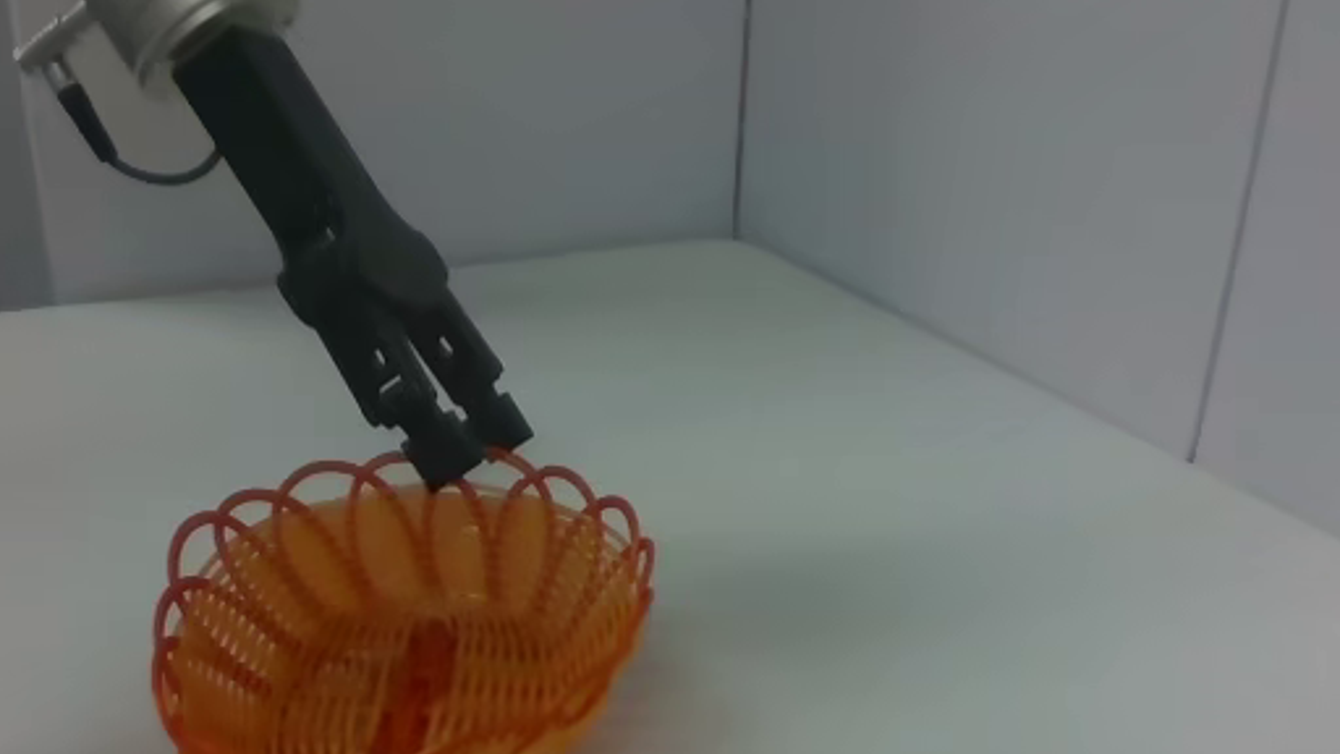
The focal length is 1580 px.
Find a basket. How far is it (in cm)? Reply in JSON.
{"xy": [383, 658], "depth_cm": 44.7}
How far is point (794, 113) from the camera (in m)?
0.815
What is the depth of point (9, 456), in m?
0.621
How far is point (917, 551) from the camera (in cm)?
54.6
